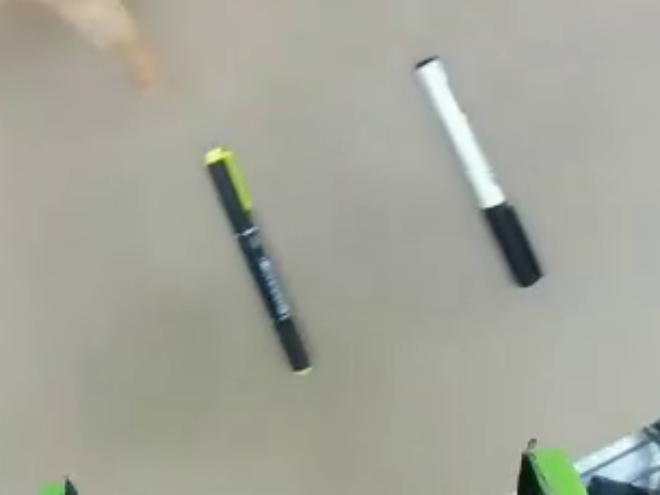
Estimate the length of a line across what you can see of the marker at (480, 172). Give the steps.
Real size ≈ 13.7 cm
Edge pixels: (427, 61), (533, 284)
Size in pixels = √((533 − 427)² + (284 − 61)²) = 247 px
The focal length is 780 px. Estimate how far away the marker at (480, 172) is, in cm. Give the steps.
Distance = focal length × real size ÷ size in pixels = 780 × 13.7 ÷ 247 = 43.3 cm
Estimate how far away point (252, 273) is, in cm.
43.6
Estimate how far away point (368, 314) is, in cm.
43.5
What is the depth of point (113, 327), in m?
0.445
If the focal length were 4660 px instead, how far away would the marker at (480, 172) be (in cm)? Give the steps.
Distance = focal length × real size ÷ size in pixels = 4660 × 13.7 ÷ 247 = 258.5 cm
